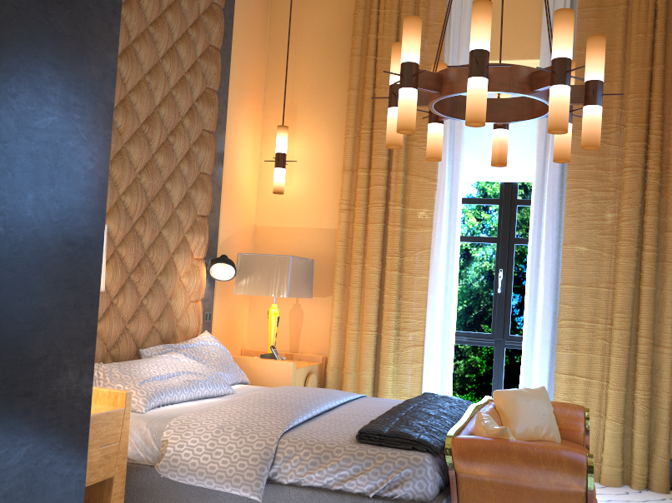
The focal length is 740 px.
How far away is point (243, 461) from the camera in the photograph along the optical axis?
3244 mm

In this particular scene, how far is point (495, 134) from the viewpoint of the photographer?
4.05m

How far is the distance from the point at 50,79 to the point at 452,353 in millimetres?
3994

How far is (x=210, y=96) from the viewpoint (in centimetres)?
511

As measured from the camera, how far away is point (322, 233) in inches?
231

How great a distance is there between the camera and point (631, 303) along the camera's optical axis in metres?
4.91

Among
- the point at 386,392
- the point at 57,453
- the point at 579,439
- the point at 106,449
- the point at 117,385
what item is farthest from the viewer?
the point at 386,392

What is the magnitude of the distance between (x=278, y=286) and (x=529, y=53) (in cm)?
253

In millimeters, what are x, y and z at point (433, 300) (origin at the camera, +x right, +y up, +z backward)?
(712, -358, -5386)

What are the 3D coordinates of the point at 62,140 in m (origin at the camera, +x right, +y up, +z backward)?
(-0.72, 0.30, -2.00)

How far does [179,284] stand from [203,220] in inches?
19.4

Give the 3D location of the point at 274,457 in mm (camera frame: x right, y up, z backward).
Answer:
(-271, -914, -3262)

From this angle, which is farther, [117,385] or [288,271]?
[288,271]

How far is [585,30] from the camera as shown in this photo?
5202mm

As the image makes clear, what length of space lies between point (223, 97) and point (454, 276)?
6.95ft

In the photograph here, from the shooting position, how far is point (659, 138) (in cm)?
494

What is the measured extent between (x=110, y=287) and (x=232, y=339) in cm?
176

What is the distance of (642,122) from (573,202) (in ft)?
2.30

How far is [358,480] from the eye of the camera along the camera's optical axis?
312 centimetres

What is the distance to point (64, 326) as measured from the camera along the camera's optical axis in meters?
2.03

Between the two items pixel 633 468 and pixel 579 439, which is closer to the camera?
pixel 579 439

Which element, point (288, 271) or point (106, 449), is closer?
point (106, 449)

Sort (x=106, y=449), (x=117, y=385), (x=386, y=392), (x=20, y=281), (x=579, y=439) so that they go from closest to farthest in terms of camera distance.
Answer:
(x=20, y=281) < (x=106, y=449) < (x=117, y=385) < (x=579, y=439) < (x=386, y=392)
